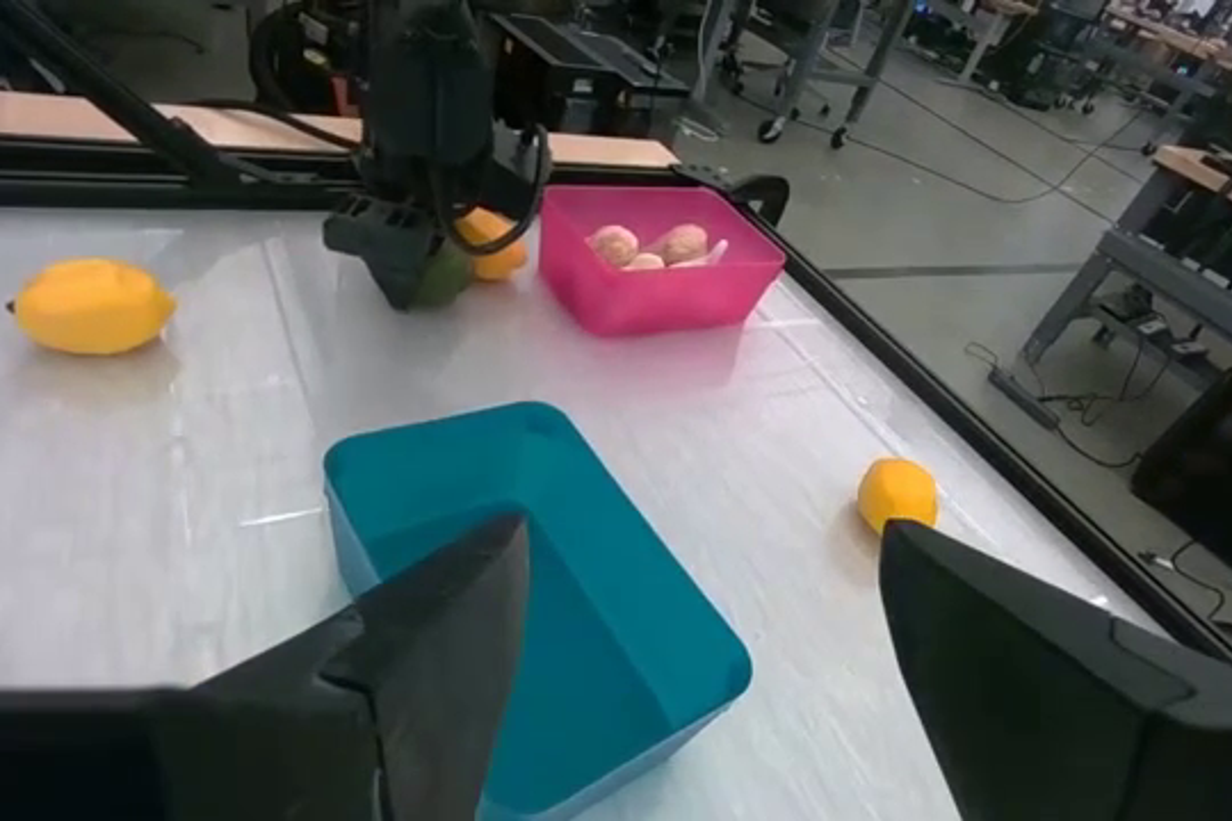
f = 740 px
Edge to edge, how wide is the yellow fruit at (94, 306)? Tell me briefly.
It measures about 0.053 metres.

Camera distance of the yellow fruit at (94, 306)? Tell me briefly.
Looks like 0.394 metres.

